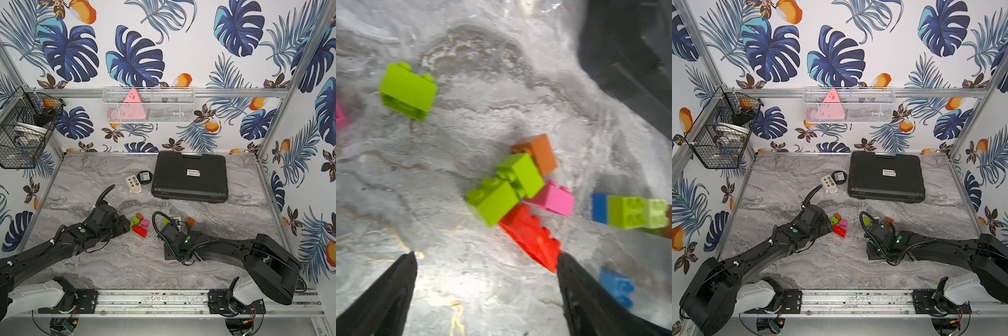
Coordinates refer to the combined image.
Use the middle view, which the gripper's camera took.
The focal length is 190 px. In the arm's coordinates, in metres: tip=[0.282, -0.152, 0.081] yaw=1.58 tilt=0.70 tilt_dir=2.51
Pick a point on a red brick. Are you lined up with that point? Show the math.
Red brick: pixel (530, 235)
Spot straight below the gripper: (449, 229)
Offset right in the picture ≈ 0.059 m
Offset up in the picture ≈ -0.005 m
Picture right, in the arm's axes = (cos(yaw), sin(yaw)) = (cos(1.58), sin(1.58)) = (-0.009, 1.000)
Picture up, in the arm's axes = (-sin(yaw), cos(yaw)) = (-1.000, -0.009)
Move = offset right × picture right + offset up × picture up = 0.059 × (-0.009, 1.000) + (-0.005) × (-1.000, -0.009) = (0.004, 0.059) m
Target = tip + move = (0.282, -0.152) + (0.004, 0.059) = (0.286, -0.093) m
Distance to move = √(0.004² + 0.059²) = 0.059 m
Lined up (within 0.02 m)? 0.059 ≥ 0.02, so no
